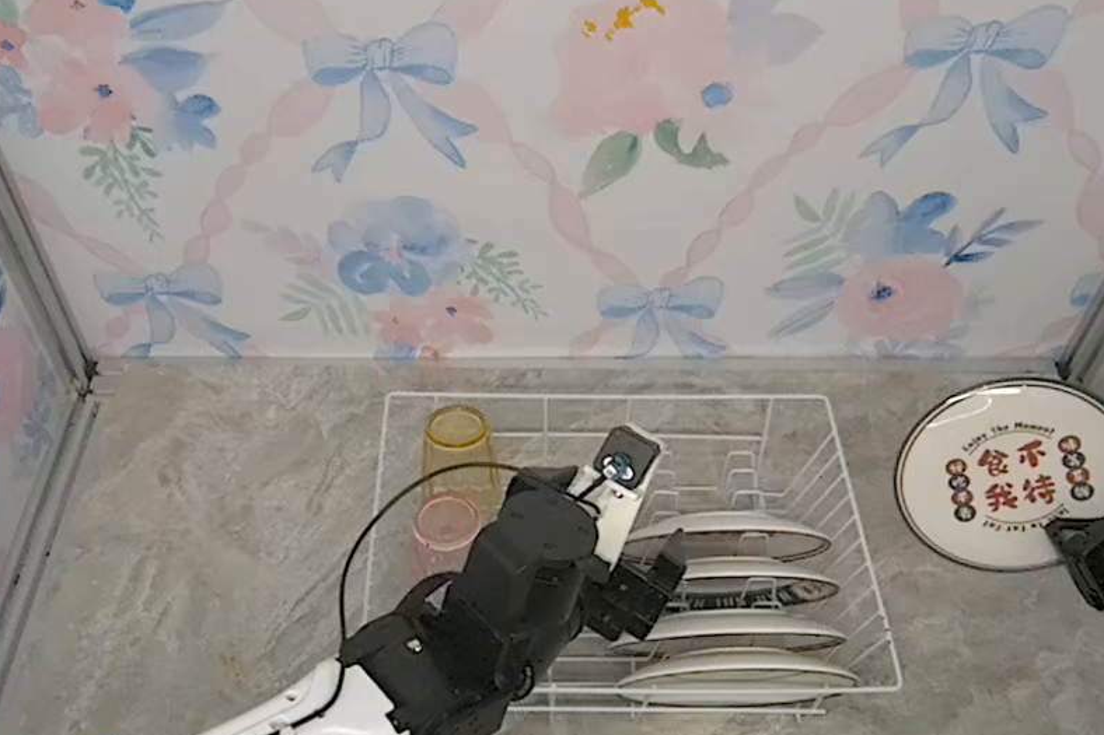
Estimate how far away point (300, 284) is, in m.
1.18
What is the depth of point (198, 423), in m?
1.18
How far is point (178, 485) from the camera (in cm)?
112.4
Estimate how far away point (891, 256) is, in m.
1.15
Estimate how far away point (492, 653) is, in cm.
58.0
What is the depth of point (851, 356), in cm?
126.5
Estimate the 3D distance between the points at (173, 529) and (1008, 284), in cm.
95.4
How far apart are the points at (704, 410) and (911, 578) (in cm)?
29.1
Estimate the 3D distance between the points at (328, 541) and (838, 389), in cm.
60.9
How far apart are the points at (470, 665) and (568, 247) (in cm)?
65.4
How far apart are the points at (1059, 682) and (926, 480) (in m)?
0.23
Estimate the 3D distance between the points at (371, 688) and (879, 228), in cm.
82.7
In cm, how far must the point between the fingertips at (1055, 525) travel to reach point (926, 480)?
11.7
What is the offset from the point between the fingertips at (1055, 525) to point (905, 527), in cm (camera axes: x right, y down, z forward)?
-11.2, 0.3, 4.5
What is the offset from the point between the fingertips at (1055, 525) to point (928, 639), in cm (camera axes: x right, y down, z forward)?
-6.5, 11.5, 11.2
